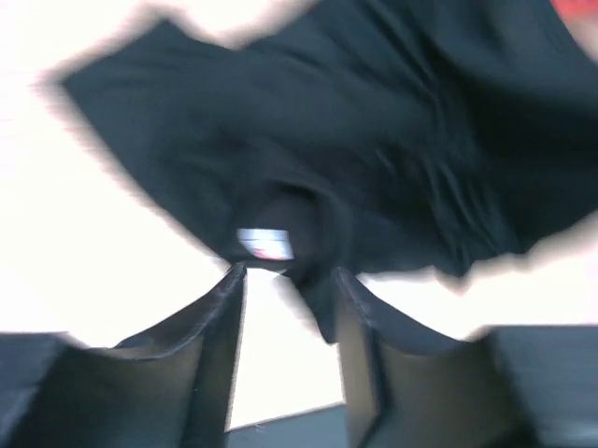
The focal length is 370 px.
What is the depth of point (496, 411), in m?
0.036
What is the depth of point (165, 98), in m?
0.373
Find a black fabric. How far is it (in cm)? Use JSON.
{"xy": [428, 125], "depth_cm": 41.5}
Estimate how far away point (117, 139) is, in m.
0.372
